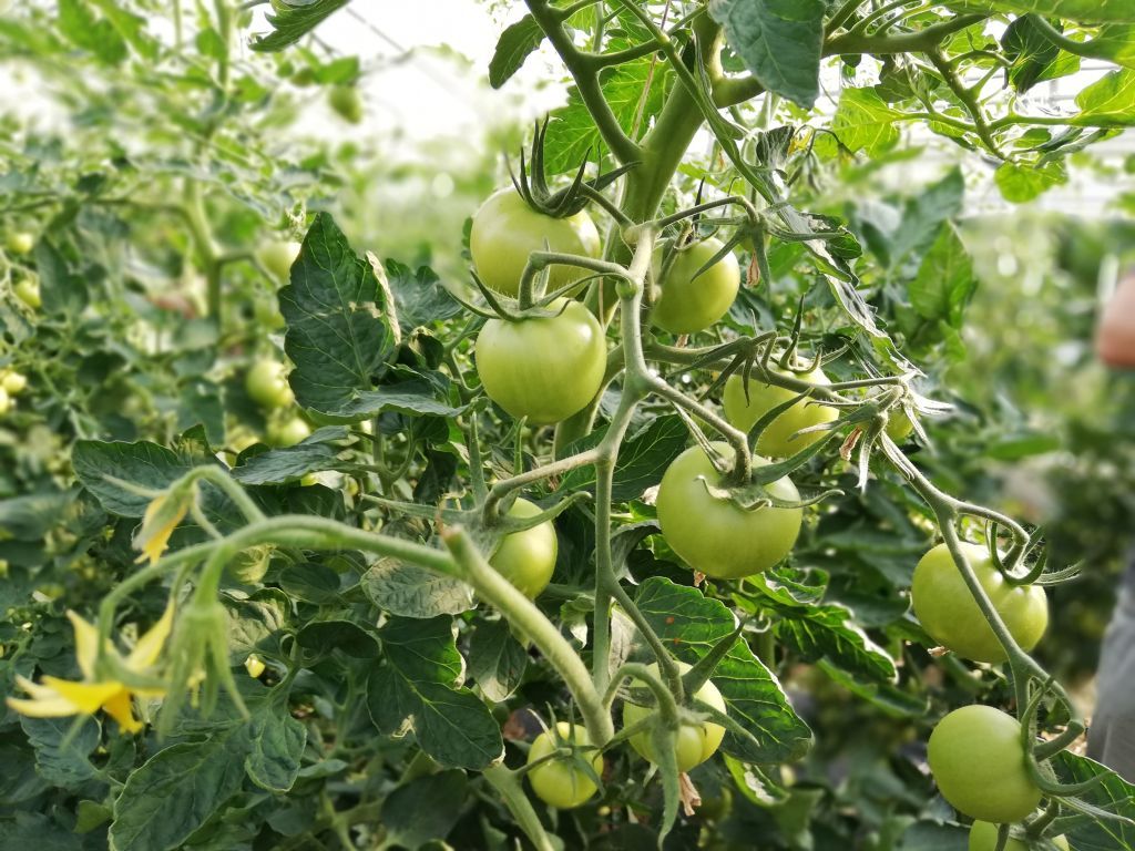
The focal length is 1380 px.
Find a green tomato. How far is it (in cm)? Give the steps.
Location: (723, 520)
Endpoints: (660, 485), (788, 553)
Apparent size = √((788 − 660)² + (553 − 485)²) = 145 px
Real size ≈ 5.2 cm
Depth = focal length × real size ÷ apparent size = 1380 × 5.2 ÷ 145 = 49.5 cm
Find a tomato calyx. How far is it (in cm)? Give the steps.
Location: (563, 196)
Endpoints: (509, 170), (601, 191)
Apparent size = √((601 − 509)² + (191 − 170)²) = 94 px
Real size ≈ 3.5 cm
Depth = focal length × real size ÷ apparent size = 1380 × 3.5 ÷ 94 = 51.4 cm
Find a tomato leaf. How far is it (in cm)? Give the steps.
Location: (730, 674)
Endpoints: (654, 578), (797, 758)
Apparent size = √((797 − 654)² + (758 − 578)²) = 230 px
Real size ≈ 8.8 cm
Depth = focal length × real size ÷ apparent size = 1380 × 8.8 ÷ 230 = 52.8 cm
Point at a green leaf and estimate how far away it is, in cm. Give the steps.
Location: (334, 323)
Endpoints: (327, 214), (340, 413)
Apparent size = √((340 − 327)² + (413 − 214)²) = 199 px
Real size ≈ 8.3 cm
Depth = focal length × real size ÷ apparent size = 1380 × 8.3 ÷ 199 = 57.6 cm
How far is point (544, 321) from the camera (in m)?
0.49
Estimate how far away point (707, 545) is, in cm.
49.3
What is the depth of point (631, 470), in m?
0.54
